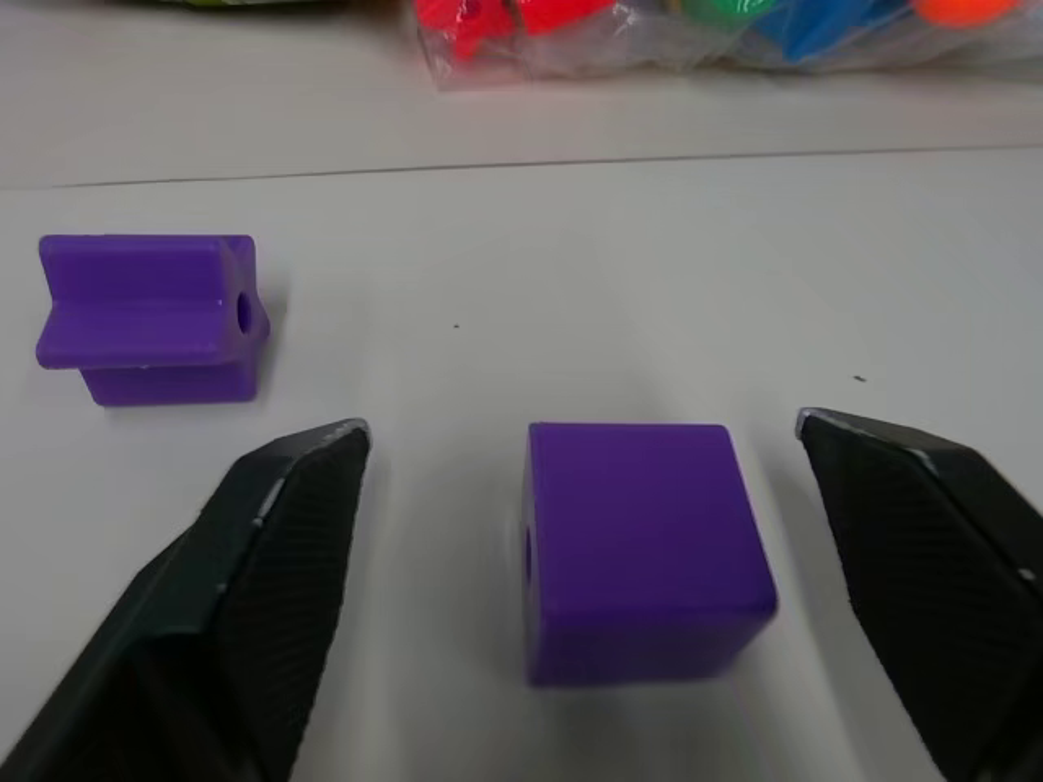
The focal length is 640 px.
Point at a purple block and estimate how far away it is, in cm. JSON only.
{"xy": [644, 551], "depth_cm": 8.4}
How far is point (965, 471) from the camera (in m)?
0.070
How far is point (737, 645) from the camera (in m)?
0.088
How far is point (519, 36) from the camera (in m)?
0.225
